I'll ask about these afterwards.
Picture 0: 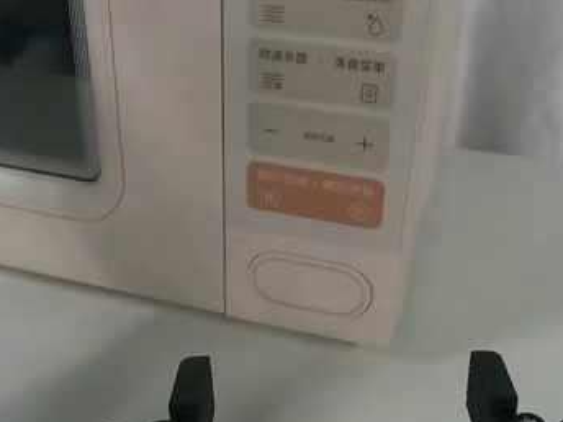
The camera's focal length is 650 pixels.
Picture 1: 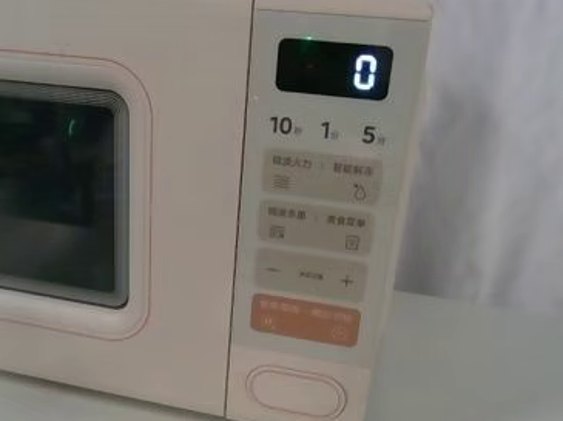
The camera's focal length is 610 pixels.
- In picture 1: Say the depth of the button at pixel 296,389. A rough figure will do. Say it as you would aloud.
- thirty-five centimetres
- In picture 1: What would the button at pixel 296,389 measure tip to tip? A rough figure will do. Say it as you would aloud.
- six centimetres
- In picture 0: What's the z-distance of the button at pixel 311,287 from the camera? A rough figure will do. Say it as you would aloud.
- twenty-nine centimetres
